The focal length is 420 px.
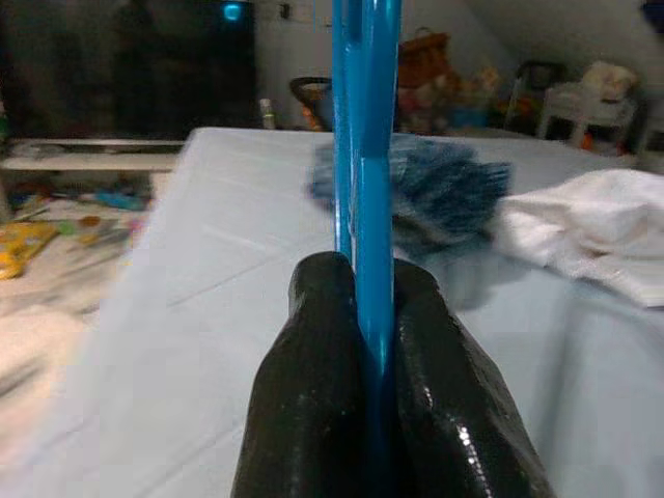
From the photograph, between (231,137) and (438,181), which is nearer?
(438,181)

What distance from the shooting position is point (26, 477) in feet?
0.59

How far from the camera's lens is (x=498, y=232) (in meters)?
0.40

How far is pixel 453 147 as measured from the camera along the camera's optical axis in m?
0.39

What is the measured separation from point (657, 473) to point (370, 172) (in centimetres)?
22.5

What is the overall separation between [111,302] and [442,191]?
0.901 feet

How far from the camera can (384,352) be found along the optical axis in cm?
6.7

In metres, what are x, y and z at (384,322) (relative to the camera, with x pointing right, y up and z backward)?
(0.008, -0.012, -0.069)

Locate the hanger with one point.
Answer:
[365, 157]

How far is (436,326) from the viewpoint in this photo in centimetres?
6.7

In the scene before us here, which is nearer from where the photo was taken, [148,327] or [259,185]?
[148,327]

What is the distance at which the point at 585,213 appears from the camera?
0.33 meters

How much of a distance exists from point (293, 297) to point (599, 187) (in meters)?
0.34

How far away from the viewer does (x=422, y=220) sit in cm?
30.5

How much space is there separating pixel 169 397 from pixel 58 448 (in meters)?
0.05

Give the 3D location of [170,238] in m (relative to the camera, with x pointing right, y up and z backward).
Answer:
(-0.150, 0.011, -0.388)

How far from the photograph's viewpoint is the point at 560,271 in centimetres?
37.2

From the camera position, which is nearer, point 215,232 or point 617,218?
point 617,218
